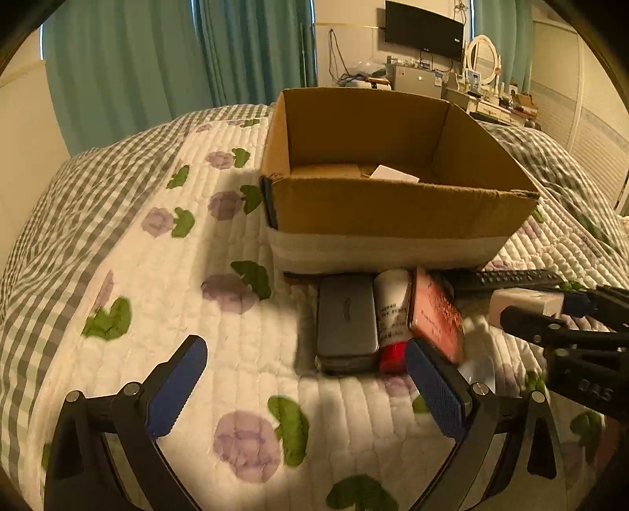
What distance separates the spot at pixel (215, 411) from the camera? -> 122 mm
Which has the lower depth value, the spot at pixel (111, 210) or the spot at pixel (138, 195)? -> the spot at pixel (111, 210)
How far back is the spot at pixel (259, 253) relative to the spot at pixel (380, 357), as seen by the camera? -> 76 mm
